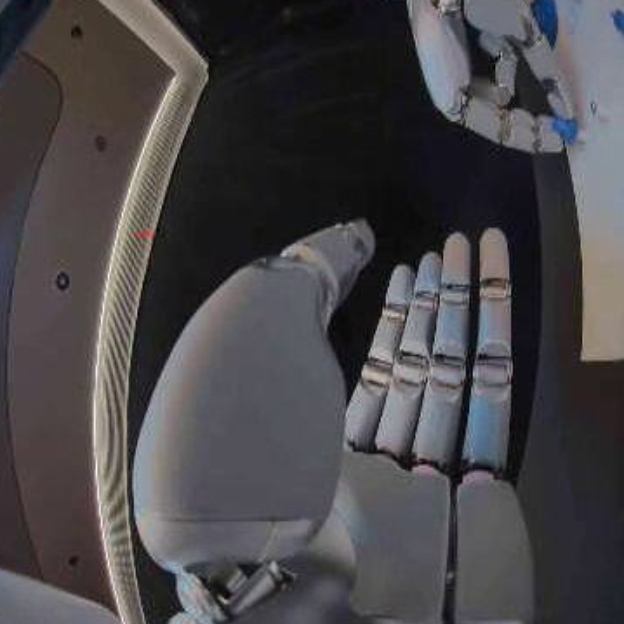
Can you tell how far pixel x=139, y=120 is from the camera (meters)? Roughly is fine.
Approximately 0.90 meters.
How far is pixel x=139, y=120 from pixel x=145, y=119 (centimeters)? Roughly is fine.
They're about 3 centimeters apart.
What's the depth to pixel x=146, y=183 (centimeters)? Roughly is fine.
Approximately 93 centimeters.
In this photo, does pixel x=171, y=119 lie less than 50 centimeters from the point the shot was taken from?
no
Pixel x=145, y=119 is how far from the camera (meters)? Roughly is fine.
Looks like 0.91 meters.
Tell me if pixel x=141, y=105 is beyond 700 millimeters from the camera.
yes
